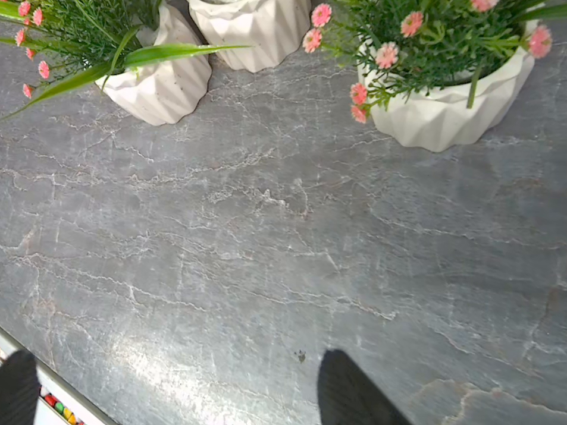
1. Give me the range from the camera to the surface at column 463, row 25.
around 189 millimetres
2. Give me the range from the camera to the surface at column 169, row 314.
around 322 millimetres
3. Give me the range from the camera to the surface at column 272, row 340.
around 305 millimetres
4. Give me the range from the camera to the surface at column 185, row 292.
around 322 millimetres
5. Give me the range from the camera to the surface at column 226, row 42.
around 296 millimetres
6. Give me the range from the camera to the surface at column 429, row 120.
around 254 millimetres
